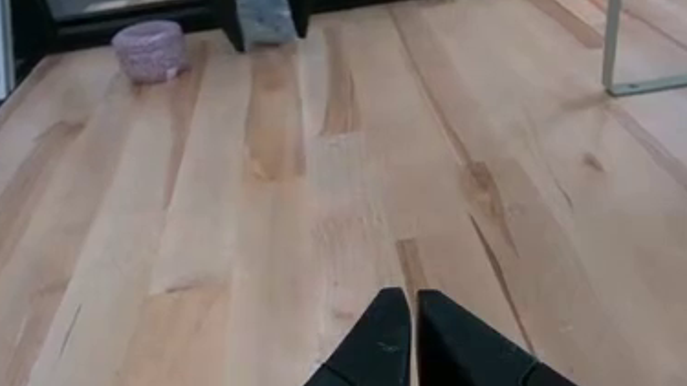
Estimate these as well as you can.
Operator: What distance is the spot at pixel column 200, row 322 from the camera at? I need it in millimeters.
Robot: 285 mm.
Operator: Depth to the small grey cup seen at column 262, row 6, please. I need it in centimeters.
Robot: 58.3 cm.
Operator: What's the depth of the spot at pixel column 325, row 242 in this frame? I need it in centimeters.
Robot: 32.4 cm.
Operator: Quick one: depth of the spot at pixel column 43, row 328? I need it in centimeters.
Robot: 29.6 cm.
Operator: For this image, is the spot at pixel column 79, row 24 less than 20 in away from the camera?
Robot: No.
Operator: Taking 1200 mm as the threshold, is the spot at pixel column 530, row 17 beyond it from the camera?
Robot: No.
